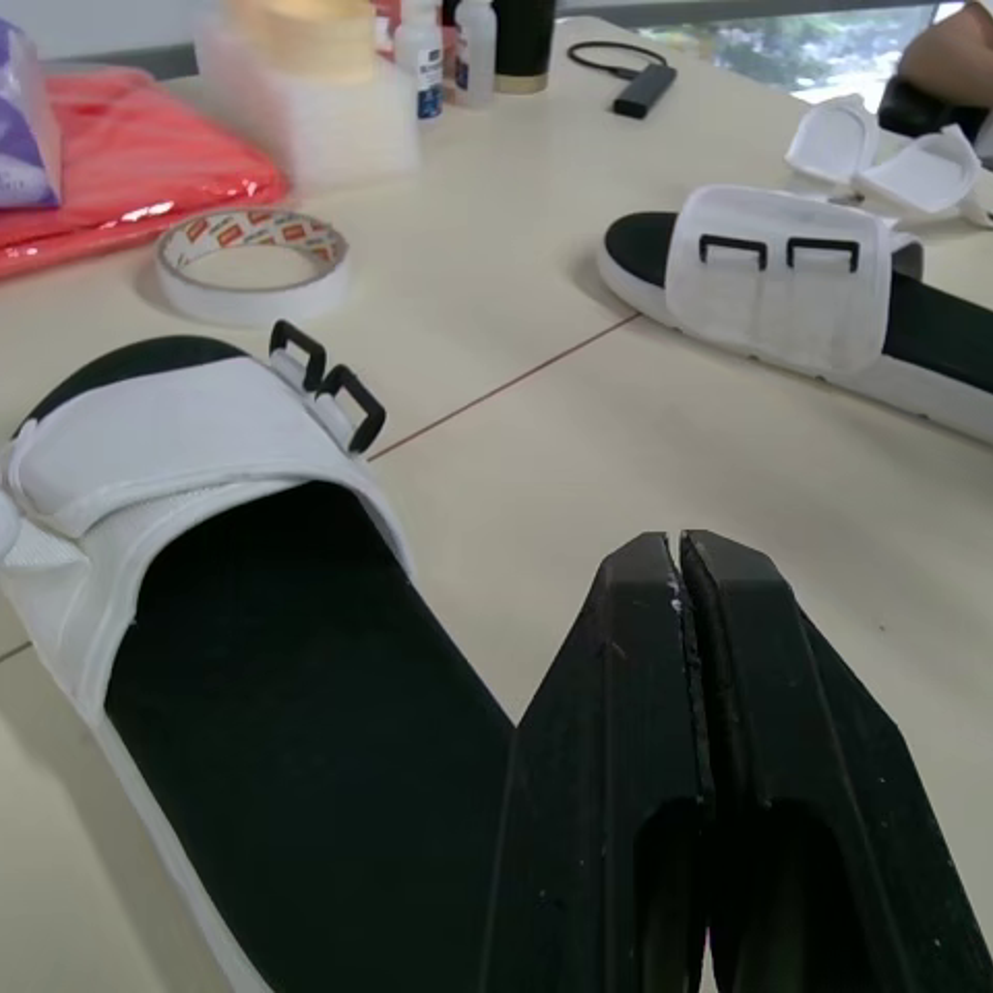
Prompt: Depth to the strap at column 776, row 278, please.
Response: 0.364 metres

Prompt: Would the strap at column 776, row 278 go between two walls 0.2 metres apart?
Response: yes

